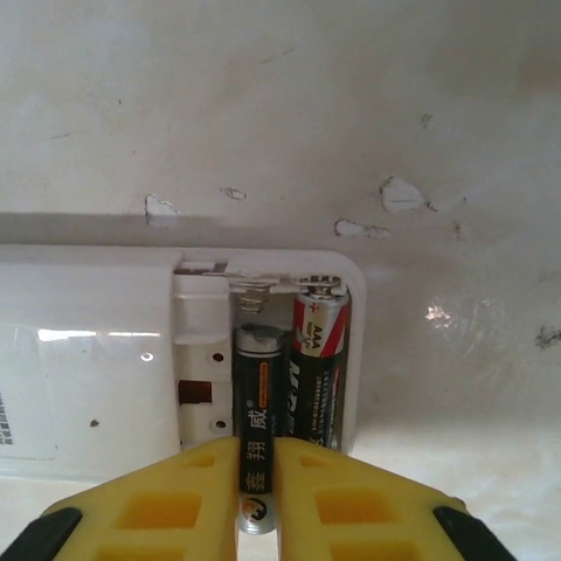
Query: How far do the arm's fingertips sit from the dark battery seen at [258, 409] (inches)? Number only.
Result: 0.5
